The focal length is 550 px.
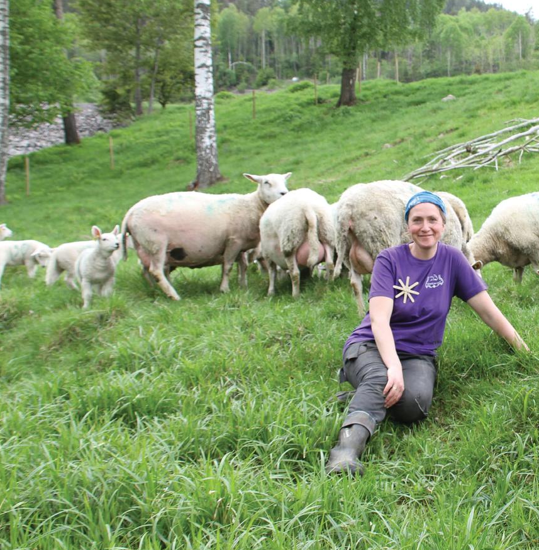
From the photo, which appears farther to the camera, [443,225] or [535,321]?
[535,321]

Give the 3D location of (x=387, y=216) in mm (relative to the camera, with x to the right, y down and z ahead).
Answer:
(1093, -545, 5186)

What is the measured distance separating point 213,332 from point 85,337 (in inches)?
51.0

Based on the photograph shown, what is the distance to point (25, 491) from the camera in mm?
2649

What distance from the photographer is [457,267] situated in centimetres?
367

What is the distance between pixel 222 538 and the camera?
231 centimetres

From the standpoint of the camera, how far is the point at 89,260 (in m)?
6.83

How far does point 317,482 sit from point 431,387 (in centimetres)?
112

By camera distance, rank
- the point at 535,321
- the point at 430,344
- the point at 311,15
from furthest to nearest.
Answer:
the point at 311,15 > the point at 535,321 > the point at 430,344

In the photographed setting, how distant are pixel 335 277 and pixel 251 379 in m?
2.63

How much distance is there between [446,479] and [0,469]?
7.45 feet

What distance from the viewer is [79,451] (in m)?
3.01

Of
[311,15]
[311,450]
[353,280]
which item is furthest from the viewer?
[311,15]

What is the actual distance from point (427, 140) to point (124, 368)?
13.2m

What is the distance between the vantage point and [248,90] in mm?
74282

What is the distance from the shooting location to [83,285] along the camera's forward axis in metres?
6.79

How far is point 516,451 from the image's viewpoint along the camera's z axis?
116 inches

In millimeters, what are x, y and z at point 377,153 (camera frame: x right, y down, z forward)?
(3121, -3529, 16070)

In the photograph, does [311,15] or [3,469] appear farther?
[311,15]

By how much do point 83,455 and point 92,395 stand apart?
2.47 ft

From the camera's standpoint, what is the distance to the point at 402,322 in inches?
144

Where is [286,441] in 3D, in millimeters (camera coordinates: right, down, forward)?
(96, 953, 3187)

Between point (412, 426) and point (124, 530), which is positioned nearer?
point (124, 530)
